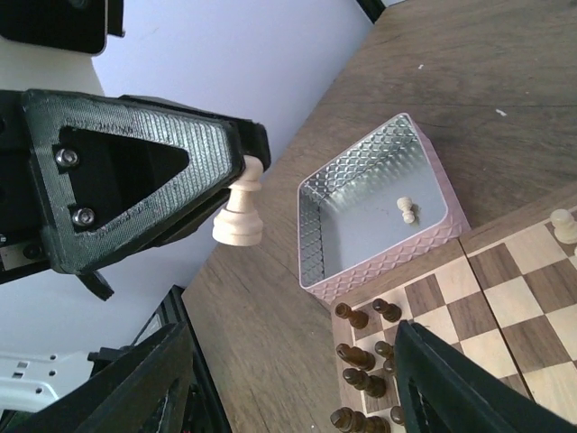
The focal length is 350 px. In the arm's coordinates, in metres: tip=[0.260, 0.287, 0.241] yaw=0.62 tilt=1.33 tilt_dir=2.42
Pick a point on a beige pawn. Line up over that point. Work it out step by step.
Beige pawn: pixel (563, 223)
Spot straight below the gripper: below the image
Offset right in the image ≈ 0.083 m
Offset up in the image ≈ 0.118 m
Image right, in the arm's axes = (cos(yaw), sin(yaw)) = (cos(0.62), sin(0.62)) = (0.814, 0.581)
Image up, in the arm's axes = (-sin(yaw), cos(yaw)) = (-0.581, 0.814)
Move = offset right * image right + offset up * image up = 0.083 * (0.814, 0.581) + 0.118 * (-0.581, 0.814) = (-0.001, 0.144) m
Target = tip + move = (0.260, 0.287) + (-0.001, 0.144) = (0.259, 0.431) m
Length of the move = sqrt((-0.001)^2 + 0.144^2) = 0.144 m
Lined up before the move (within 0.02 m)? 0.144 >= 0.02, so no
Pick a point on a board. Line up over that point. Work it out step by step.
Board: pixel (493, 290)
Spot straight below the gripper: below the image
Offset right in the image ≈ 0.023 m
Offset up in the image ≈ 0.105 m
Image right, in the arm's axes = (cos(yaw), sin(yaw)) = (cos(0.62), sin(0.62)) = (0.814, 0.581)
Image up, in the arm's axes = (-sin(yaw), cos(yaw)) = (-0.581, 0.814)
Move = offset right * image right + offset up * image up = 0.023 * (0.814, 0.581) + 0.105 * (-0.581, 0.814) = (-0.042, 0.099) m
Target = tip + move = (0.260, 0.287) + (-0.042, 0.099) = (0.218, 0.386) m
Length of the move = sqrt((-0.042)^2 + 0.099^2) = 0.108 m
Lined up before the move (within 0.02 m)? 0.108 >= 0.02, so no
